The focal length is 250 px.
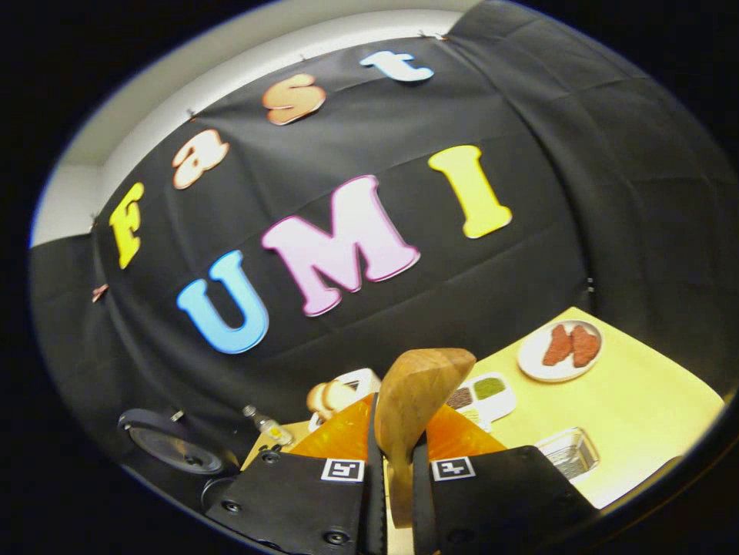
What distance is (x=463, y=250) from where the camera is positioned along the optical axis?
0.651 m

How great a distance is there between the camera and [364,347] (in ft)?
2.234

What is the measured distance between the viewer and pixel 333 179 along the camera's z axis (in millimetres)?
637

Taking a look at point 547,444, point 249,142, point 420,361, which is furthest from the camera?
point 249,142

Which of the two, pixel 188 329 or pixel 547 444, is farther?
pixel 188 329

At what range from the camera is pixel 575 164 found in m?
0.528

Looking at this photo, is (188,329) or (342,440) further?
(188,329)

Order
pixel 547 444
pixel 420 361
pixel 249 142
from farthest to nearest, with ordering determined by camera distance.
pixel 249 142, pixel 547 444, pixel 420 361

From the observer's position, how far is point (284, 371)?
0.716 m

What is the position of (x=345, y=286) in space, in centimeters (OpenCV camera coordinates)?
(-6.6, 2.7, 66.3)

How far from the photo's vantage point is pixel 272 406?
2.316 ft

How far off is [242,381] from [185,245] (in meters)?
0.546

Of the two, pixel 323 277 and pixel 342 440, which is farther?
pixel 323 277

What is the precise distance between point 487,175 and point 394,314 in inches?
21.82

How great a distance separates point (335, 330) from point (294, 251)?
0.272 metres

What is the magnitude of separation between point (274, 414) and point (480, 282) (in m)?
0.857

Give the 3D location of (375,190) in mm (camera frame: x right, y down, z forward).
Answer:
(12, -272, 640)

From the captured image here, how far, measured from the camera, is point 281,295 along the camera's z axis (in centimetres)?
67.3

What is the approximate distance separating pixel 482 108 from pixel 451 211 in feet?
1.688

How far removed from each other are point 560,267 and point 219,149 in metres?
1.269

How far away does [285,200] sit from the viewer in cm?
64.2

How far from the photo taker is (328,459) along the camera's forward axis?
0.214 feet

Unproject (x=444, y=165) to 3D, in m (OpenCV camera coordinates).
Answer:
(0.212, -0.377, 0.633)
